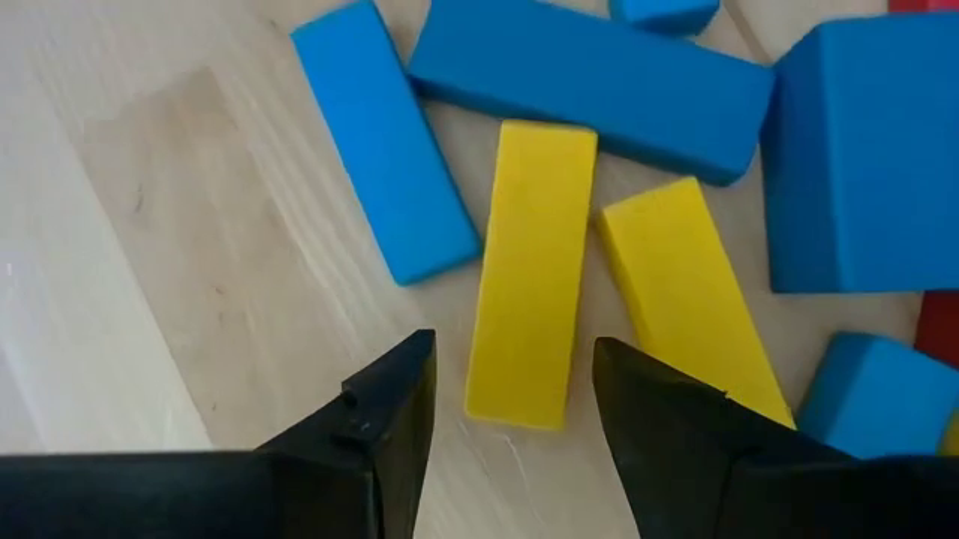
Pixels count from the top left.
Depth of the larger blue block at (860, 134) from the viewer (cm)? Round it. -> About 10 cm.
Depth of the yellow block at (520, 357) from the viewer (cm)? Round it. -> About 12 cm.
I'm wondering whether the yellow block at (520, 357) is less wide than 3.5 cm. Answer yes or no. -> Yes.
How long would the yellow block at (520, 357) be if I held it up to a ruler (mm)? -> Approximately 73 mm.
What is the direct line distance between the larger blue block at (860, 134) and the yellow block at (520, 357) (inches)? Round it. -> That's roughly 3 in.
